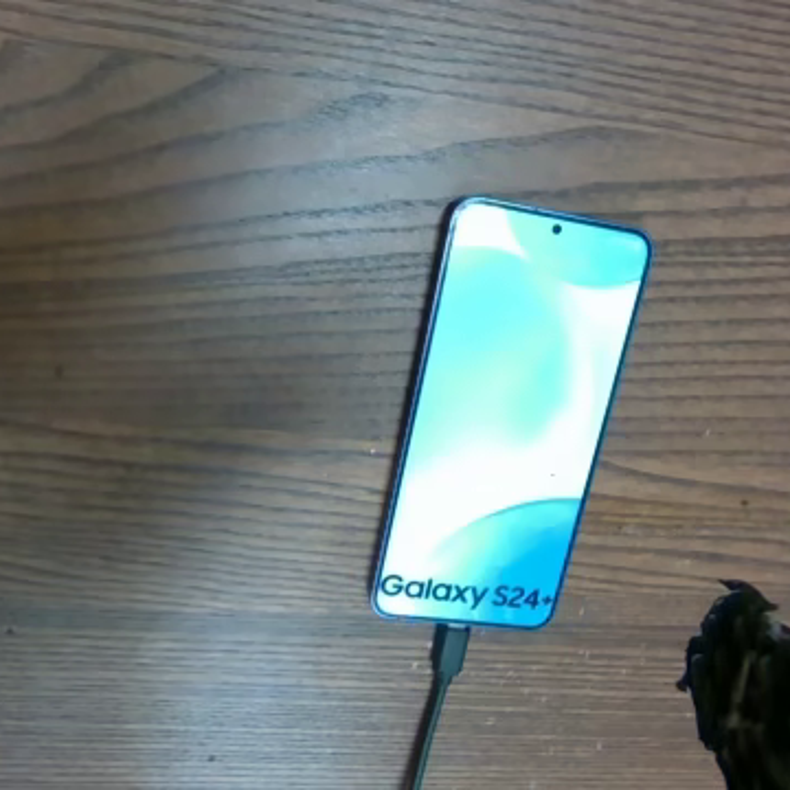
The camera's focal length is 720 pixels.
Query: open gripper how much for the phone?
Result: 75 mm.
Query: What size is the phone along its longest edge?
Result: 156 mm.
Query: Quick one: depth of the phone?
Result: 247 mm.
